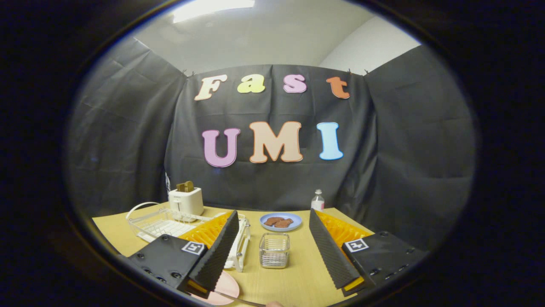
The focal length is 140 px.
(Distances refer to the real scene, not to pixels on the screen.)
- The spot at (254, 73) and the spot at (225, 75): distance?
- 27.5 cm.
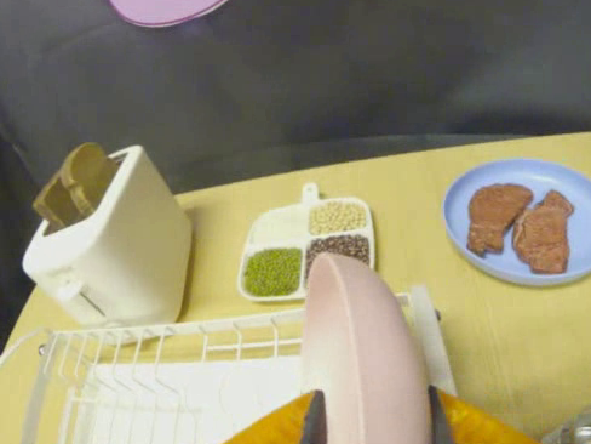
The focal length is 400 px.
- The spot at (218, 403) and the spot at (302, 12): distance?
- 57.5 cm.
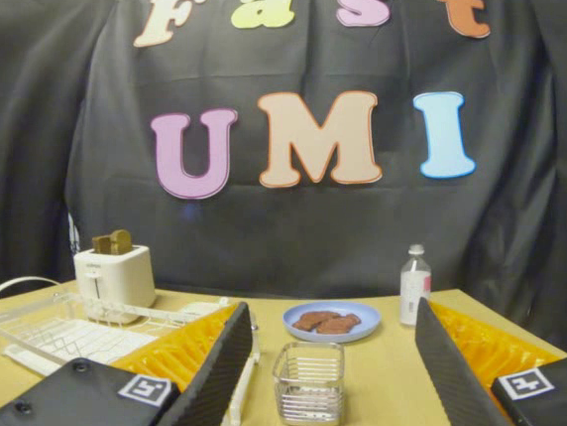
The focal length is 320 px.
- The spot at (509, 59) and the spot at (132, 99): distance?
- 132.3 cm.
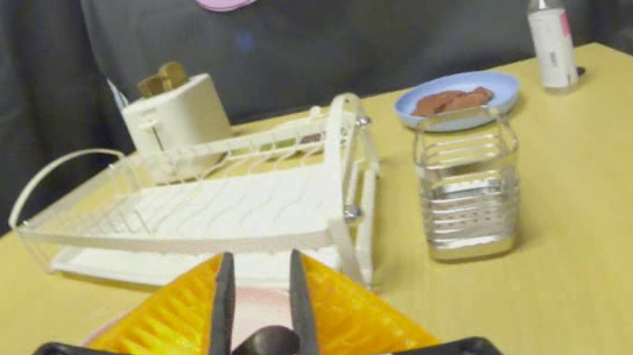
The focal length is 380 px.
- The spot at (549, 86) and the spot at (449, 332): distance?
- 46.3 cm.
